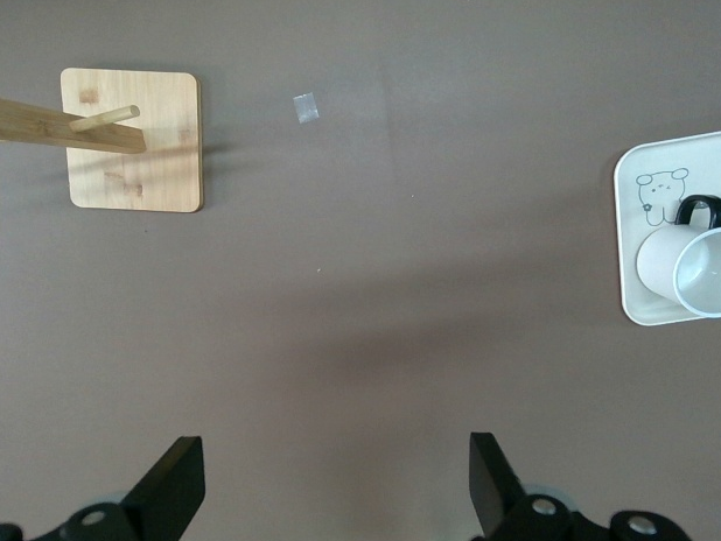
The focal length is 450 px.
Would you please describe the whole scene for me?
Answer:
A plain grey-brown surface is seen from above, with two black gripper fingers at the bottom edge. A wooden stand with a peg is at the upper left, and a white mug with a black handle rests on a pale tray at the right. A small pale scrap lies on the surface near the top.
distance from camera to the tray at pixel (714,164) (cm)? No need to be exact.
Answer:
52 centimeters
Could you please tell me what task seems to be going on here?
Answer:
A two-fingered gripper seems to be getting ready to move a mug, possibly to hang it on the wooden stand.
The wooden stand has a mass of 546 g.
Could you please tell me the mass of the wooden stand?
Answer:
546 g
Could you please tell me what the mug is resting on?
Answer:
A pale tray with an animal drawing
